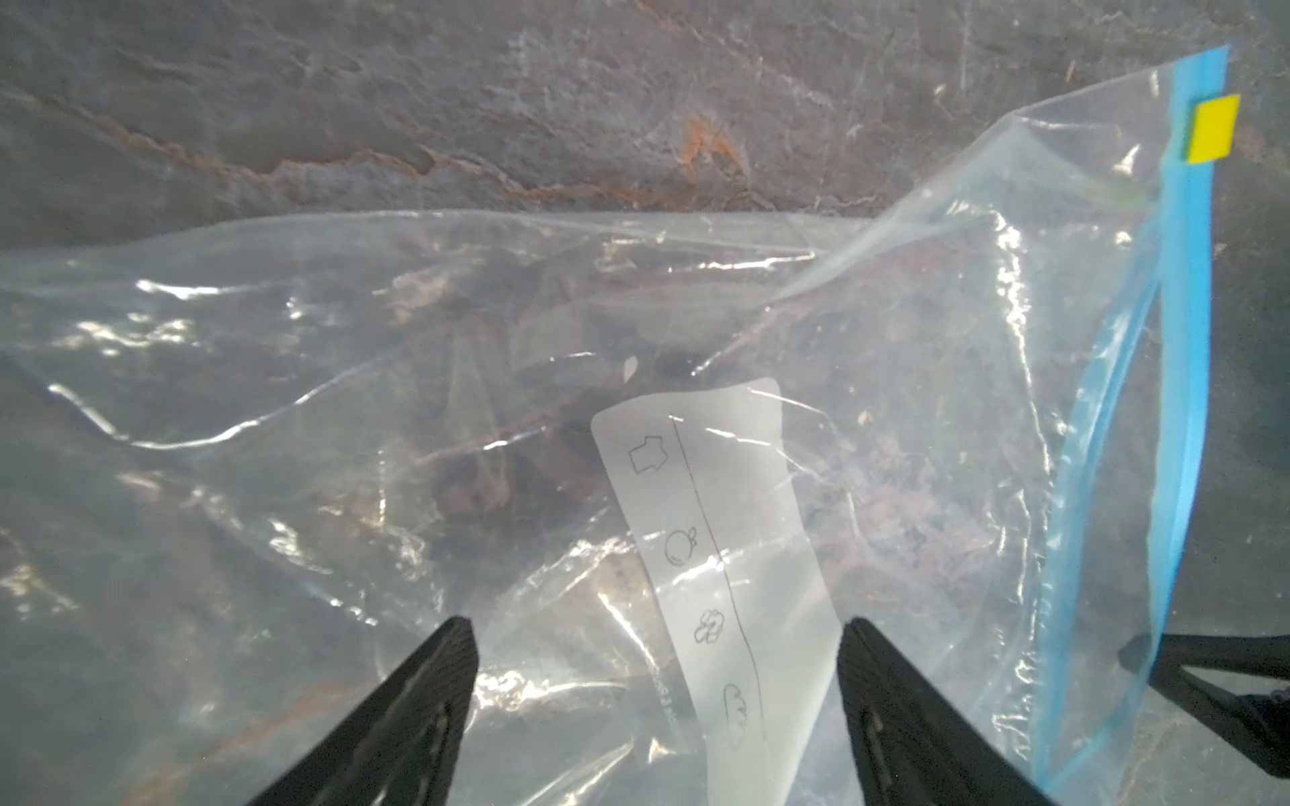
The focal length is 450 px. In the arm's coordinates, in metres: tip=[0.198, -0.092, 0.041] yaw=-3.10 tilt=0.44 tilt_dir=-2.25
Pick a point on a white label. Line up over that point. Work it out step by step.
White label: pixel (692, 449)
Going straight down, the gripper lands at: (611, 563)
Gap right in the image: about 0.024 m
Gap up in the image: about 0.030 m
Image right, in the arm's axes = (cos(yaw), sin(yaw)) = (cos(-3.10), sin(-3.10)) = (-0.999, -0.042)
Image up, in the arm's axes = (-sin(yaw), cos(yaw)) = (0.042, -0.999)
Move = gap right * image right + gap up * image up = 0.024 * (-0.999, -0.042) + 0.030 * (0.042, -0.999) = (-0.023, -0.031) m
New position = tip + move = (0.198, -0.092) + (-0.023, -0.031) = (0.175, -0.123) m
Length of the move = sqrt((-0.023)^2 + (-0.031)^2) = 0.039 m
Already lined up (within 0.02 m)? 0.039 >= 0.02, so no
